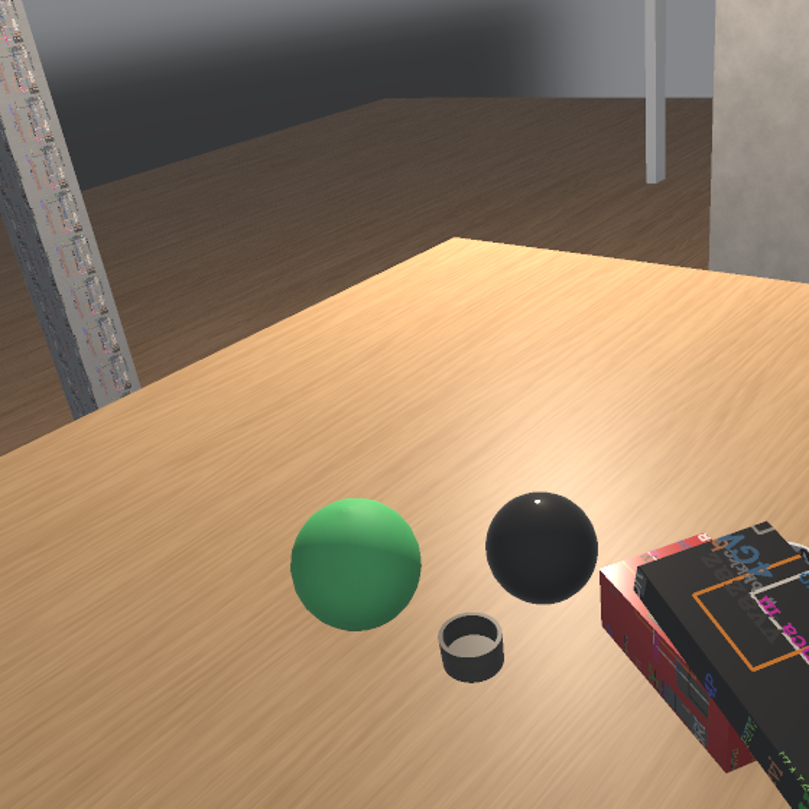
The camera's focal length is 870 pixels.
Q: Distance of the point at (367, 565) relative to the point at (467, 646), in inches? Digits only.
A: 2.5
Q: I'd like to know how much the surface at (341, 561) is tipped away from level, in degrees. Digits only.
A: 50
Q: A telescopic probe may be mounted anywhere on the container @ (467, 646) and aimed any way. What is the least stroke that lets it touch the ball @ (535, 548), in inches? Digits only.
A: 0.7
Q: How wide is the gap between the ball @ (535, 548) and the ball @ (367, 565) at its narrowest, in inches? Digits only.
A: 1.3
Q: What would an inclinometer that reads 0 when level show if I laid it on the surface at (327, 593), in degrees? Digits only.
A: 77
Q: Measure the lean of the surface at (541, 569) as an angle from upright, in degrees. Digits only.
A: 15
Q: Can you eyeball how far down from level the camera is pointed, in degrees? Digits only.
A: 27
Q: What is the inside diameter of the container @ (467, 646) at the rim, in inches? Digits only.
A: 1.0
